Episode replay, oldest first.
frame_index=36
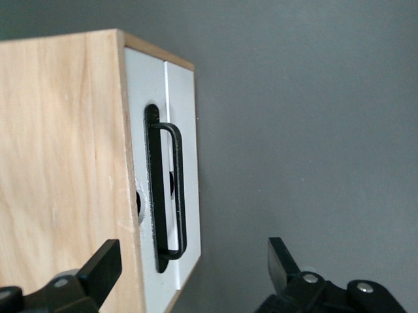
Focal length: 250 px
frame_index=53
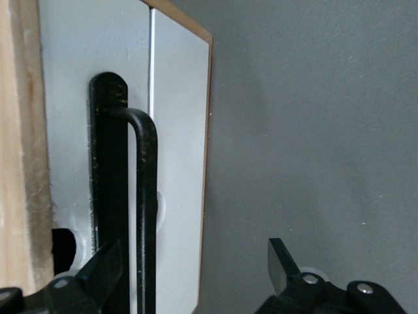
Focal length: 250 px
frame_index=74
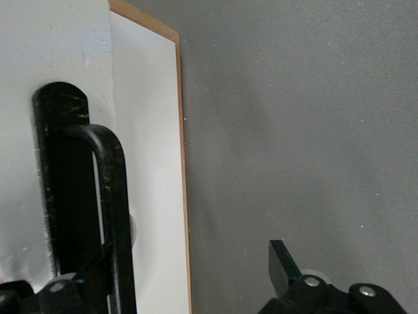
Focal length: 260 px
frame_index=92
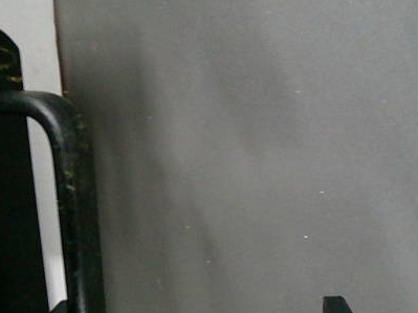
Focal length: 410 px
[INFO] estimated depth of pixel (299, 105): 25.4 centimeters.
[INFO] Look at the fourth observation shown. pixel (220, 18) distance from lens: 26.2 centimeters.
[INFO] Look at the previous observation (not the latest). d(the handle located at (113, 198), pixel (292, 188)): 17.9 centimeters.
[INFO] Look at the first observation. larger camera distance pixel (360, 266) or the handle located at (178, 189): Pixel (360, 266).
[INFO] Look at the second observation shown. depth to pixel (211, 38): 28.9 centimeters.
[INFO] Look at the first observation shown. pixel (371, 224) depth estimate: 39.1 centimeters.
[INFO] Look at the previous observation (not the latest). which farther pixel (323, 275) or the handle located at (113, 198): Pixel (323, 275).
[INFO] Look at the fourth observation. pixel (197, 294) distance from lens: 29.9 centimeters.
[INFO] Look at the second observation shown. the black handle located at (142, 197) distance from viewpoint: 15.2 centimeters.
